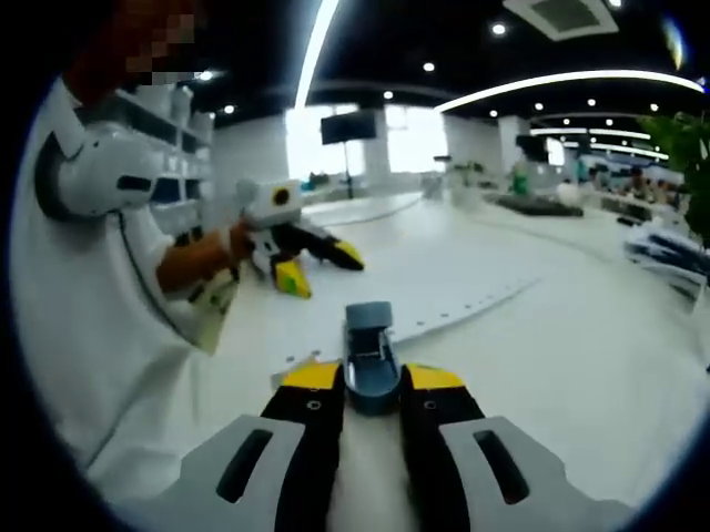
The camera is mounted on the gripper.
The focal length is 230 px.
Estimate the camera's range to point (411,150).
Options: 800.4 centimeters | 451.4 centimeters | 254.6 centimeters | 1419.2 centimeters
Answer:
451.4 centimeters
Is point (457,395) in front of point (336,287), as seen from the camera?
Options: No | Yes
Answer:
Yes
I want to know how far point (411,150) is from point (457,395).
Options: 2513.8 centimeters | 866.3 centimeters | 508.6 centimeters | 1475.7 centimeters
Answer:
508.6 centimeters
